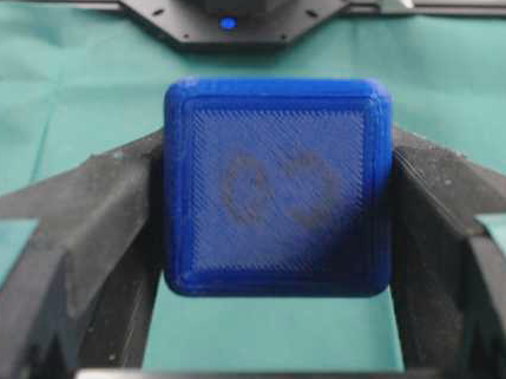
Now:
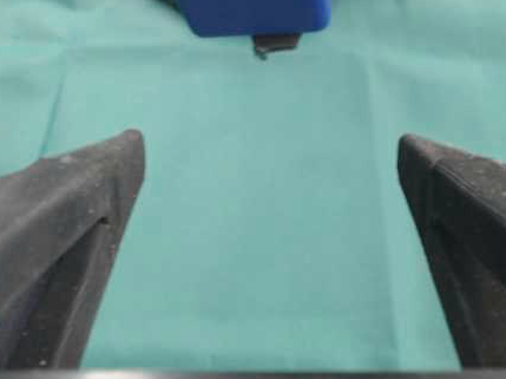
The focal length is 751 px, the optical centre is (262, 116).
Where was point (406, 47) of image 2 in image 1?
[404, 82]
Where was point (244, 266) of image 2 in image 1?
[238, 320]
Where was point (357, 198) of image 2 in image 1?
hidden
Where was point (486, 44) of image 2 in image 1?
[488, 77]
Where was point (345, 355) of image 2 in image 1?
out of view
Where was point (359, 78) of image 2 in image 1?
hidden
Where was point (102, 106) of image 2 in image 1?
[88, 150]
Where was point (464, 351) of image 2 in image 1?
on the gripper
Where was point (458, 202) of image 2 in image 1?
on the gripper
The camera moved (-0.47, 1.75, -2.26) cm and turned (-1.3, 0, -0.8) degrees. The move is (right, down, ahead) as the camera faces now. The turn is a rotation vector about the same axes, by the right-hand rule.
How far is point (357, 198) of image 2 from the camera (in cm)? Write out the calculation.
In image 1: hidden, so can't triangulate
Estimated depth ≈ 51.9 cm
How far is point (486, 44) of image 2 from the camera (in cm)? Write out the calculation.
In image 1: (488, 77)
Lens distortion: small
With the camera's turn undone = (488, 77) rotated by (1.3, 0, 0.8) degrees = (489, 63)
Parallax in y = 63 - 44 = 19 px
Pixels from centre = 63 - 116 = -53 px
Depth = (focal length × move down - pixels from centre × move ahead) / parallax = (751 × 1.75 - (-53) × (-2.26)) / 19 = (1314.25 - 119.78) / 19 = 1194.47 / 19 = 62.9 cm
